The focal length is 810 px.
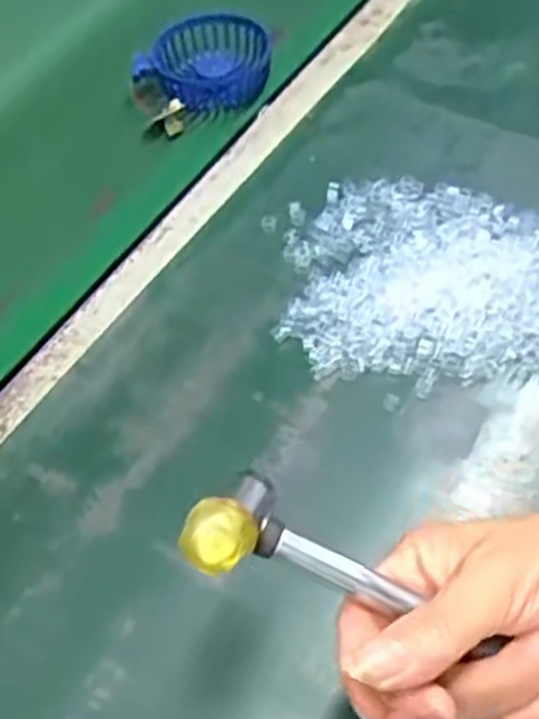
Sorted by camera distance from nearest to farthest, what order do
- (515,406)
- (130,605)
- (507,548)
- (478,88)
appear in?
(507,548) < (130,605) < (515,406) < (478,88)

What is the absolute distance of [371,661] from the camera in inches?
9.50

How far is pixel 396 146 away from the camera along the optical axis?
1.880ft

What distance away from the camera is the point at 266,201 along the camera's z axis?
553 millimetres

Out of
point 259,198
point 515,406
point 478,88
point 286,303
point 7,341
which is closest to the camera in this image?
point 515,406

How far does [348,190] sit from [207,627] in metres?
0.304

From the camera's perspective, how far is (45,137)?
734 millimetres

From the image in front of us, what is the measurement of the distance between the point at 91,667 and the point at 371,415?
0.644 feet

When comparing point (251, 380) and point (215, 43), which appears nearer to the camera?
point (251, 380)

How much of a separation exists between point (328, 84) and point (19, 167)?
297 mm

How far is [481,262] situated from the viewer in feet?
1.605

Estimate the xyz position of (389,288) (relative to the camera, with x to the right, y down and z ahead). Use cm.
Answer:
(7.0, -4.1, 48.1)

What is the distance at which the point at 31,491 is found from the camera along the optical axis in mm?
424

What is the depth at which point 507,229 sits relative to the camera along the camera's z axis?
51.4 centimetres

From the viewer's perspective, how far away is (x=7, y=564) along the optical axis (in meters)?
0.397

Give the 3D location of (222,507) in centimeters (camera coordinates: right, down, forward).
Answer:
(-1.6, 5.0, 27.1)

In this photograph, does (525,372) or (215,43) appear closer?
(525,372)

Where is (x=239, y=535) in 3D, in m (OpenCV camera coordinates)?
(-0.010, 0.059, 0.267)

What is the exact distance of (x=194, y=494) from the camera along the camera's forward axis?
16.57 inches

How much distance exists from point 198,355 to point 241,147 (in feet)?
0.602

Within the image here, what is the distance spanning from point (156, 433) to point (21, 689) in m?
0.152

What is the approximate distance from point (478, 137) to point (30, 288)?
0.433 meters

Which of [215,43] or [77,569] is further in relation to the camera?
[215,43]
